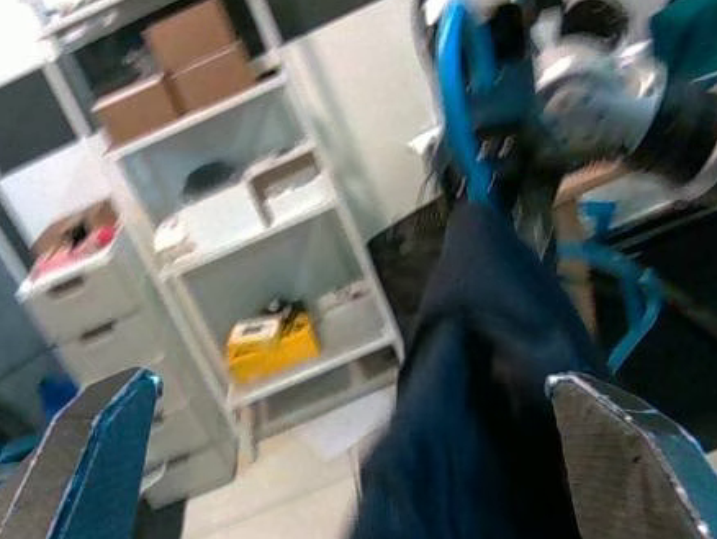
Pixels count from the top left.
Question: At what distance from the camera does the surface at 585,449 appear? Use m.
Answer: About 0.099 m.

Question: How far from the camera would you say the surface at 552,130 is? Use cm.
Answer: About 35.4 cm.

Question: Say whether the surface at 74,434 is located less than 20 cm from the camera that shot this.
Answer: Yes.

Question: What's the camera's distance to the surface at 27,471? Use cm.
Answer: About 7.5 cm.

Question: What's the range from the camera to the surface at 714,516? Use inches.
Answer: About 2.9 in.

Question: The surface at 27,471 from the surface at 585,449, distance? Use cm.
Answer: About 7.6 cm.

